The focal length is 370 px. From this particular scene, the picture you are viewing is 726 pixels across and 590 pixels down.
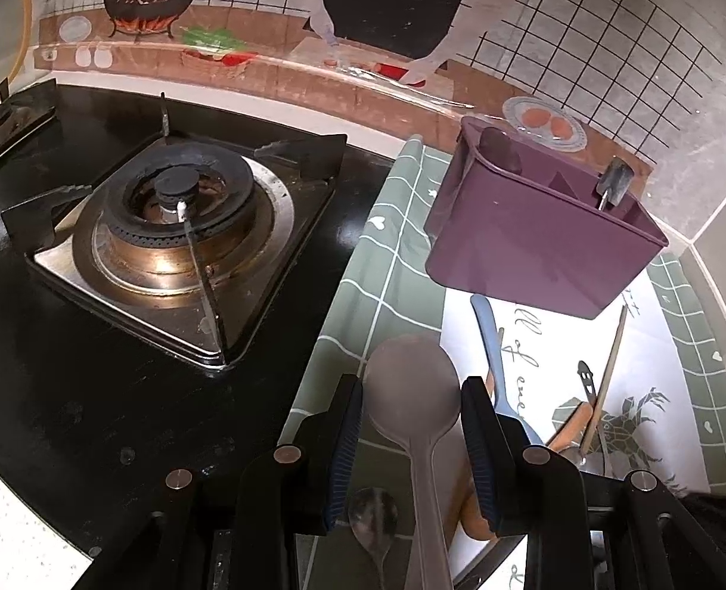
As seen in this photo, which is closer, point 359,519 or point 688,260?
point 359,519

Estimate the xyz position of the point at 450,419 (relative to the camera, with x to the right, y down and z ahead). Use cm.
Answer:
(3.0, 4.4, 12.1)

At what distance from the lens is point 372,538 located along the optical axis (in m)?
0.153

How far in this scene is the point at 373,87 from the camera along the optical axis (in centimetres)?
39.6

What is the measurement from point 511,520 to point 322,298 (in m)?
0.193

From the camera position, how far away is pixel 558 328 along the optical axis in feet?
0.924

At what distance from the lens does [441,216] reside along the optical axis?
268mm

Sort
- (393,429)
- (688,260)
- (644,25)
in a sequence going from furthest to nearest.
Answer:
(688,260)
(644,25)
(393,429)

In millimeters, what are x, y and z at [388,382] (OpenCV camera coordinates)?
(9, 32, 130)

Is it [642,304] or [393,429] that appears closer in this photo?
[393,429]

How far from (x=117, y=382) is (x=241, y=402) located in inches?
2.99

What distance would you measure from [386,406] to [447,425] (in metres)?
0.023

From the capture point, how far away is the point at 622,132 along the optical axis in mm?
340

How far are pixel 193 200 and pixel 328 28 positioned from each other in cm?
29.2

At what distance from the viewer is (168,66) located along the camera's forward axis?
1.358ft

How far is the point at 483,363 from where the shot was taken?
24.2 centimetres

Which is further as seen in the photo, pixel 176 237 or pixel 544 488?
pixel 176 237

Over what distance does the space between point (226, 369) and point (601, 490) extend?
184 mm

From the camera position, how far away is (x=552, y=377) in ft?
0.808

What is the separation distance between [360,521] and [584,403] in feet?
0.607

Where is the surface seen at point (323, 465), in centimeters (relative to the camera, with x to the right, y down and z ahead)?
(-1.0, 3.8, 7.5)

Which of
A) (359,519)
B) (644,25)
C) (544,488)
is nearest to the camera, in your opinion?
(544,488)

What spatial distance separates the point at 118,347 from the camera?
0.182m
